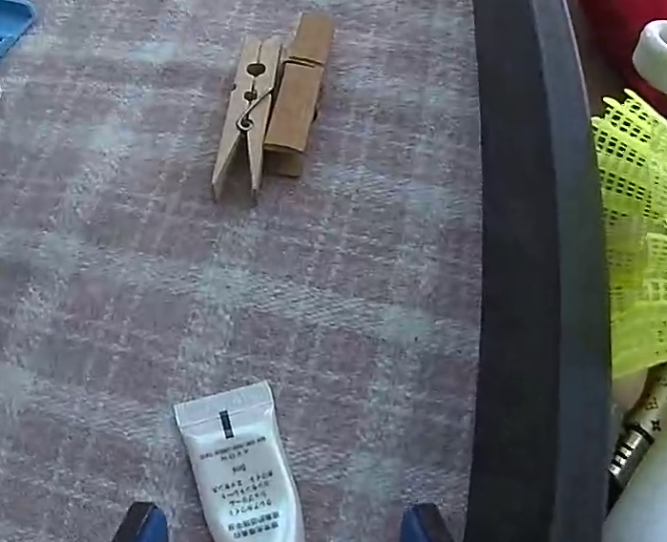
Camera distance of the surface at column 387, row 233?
16.3 cm
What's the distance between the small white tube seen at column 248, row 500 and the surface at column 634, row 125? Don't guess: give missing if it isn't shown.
11.8 cm
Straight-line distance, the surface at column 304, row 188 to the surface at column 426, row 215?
3.5 cm
